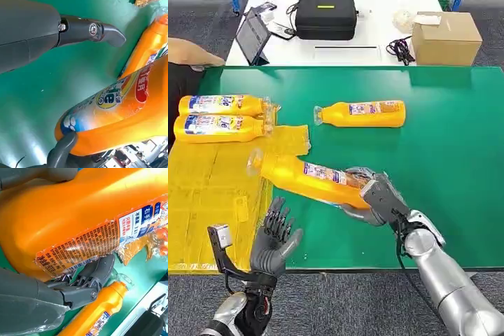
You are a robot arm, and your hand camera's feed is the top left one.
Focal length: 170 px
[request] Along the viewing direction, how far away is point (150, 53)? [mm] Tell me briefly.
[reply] The depth of point (150, 53) is 494 millimeters.
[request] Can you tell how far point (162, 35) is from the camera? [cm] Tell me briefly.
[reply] Looking through the camera, point (162, 35) is about 46.8 centimeters away.
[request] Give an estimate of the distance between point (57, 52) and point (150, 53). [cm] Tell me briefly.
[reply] Straight-line distance, point (57, 52) to point (150, 53): 30.4 centimeters.
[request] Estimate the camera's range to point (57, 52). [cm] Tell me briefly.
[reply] In camera coordinates, point (57, 52) has a depth of 31.7 centimeters.
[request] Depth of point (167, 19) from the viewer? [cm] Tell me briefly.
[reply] Relative to the camera, point (167, 19) sits at a depth of 44.8 centimeters.
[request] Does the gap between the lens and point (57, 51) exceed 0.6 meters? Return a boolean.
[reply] False
